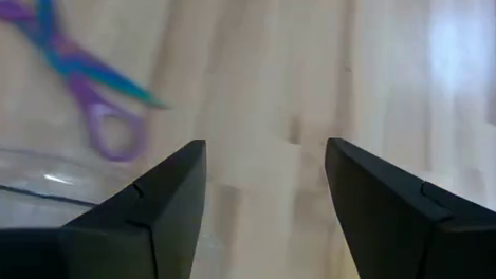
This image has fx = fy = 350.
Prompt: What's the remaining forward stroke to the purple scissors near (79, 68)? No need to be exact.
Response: 0.14 meters

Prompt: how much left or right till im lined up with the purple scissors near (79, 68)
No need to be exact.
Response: Left: 0.13 meters

